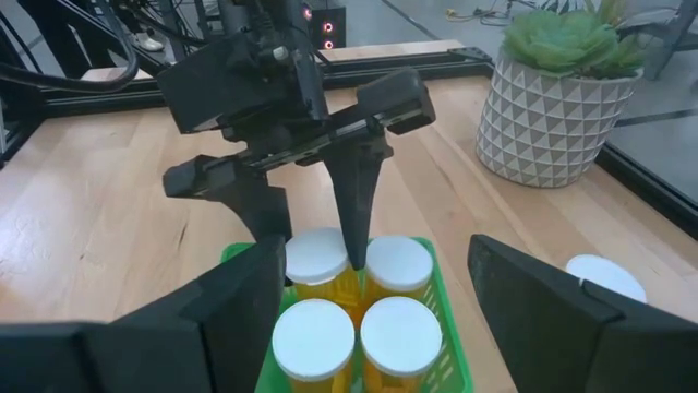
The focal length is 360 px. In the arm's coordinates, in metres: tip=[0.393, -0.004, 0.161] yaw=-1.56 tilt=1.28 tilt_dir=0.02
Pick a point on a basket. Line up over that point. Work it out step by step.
Basket: pixel (447, 370)
Where the gripper would land: below the picture
Gap right in the picture ≈ 0.043 m
Gap up in the picture ≈ 0.022 m
Picture right, in the arm's axes = (cos(yaw), sin(yaw)) = (cos(-1.56), sin(-1.56)) = (0.011, -1.000)
Picture up, in the arm's axes = (-sin(yaw), cos(yaw)) = (1.000, 0.011)
Move = gap right × picture right + gap up × picture up = 0.043 × (0.011, -1.000) + 0.022 × (1.000, 0.011) = (0.022, -0.043) m
Goal = tip + move = (0.393, -0.004) + (0.022, -0.043) = (0.415, -0.047) m
Distance to move = √(0.022² + (-0.043)²) = 0.048 m
Lined up to begin with (within 0.02 m)? 0.048 ≥ 0.02, so no
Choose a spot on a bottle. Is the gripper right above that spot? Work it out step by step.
Bottle: pixel (321, 273)
Where the gripper would land: below the picture
Gap right in the picture ≈ -0.028 m
Gap up in the picture ≈ 0.072 m
Picture right, in the arm's axes = (cos(yaw), sin(yaw)) = (cos(-1.56), sin(-1.56)) = (0.011, -1.000)
Picture up, in the arm's axes = (-sin(yaw), cos(yaw)) = (1.000, 0.011)
Move = gap right × picture right + gap up × picture up = -0.028 × (0.011, -1.000) + 0.072 × (1.000, 0.011) = (0.072, 0.029) m
Goal = tip + move = (0.393, -0.004) + (0.072, 0.029) = (0.465, 0.025) m
Distance to move = √(0.072² + 0.029²) = 0.078 m
Lined up (within 0.02 m)? 0.078 ≥ 0.02, so no
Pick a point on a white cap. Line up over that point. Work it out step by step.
White cap: pixel (400, 329)
Where the gripper would land: below the picture
Gap right in the picture ≈ 0.017 m
Gap up in the picture ≈ 0.036 m
Picture right, in the arm's axes = (cos(yaw), sin(yaw)) = (cos(-1.56), sin(-1.56)) = (0.011, -1.000)
Picture up, in the arm's axes = (-sin(yaw), cos(yaw)) = (1.000, 0.011)
Move = gap right × picture right + gap up × picture up = 0.017 × (0.011, -1.000) + 0.036 × (1.000, 0.011) = (0.036, -0.017) m
Goal = tip + move = (0.393, -0.004) + (0.036, -0.017) = (0.429, -0.021) m
Distance to move = √(0.036² + (-0.017)²) = 0.040 m
Lined up to begin with (within 0.02 m)? 0.040 ≥ 0.02, so no
